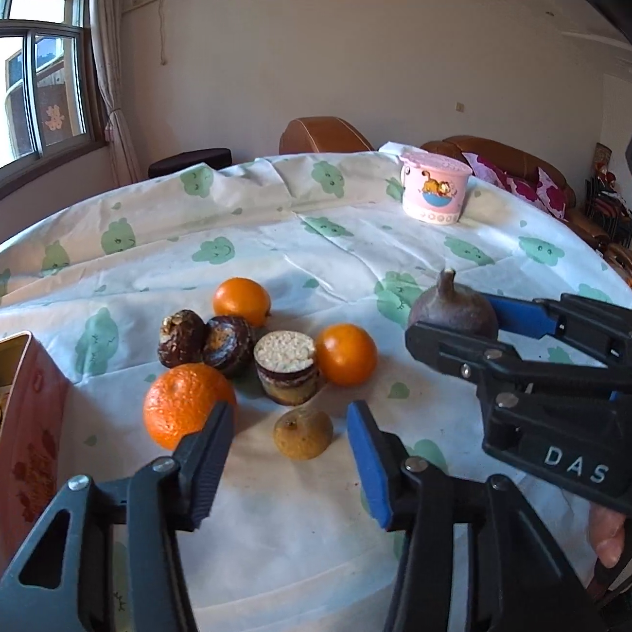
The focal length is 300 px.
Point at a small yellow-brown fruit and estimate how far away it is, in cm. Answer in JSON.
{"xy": [303, 433], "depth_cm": 12.5}
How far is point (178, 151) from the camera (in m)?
1.957
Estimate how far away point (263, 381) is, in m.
0.153
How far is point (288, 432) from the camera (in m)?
0.127
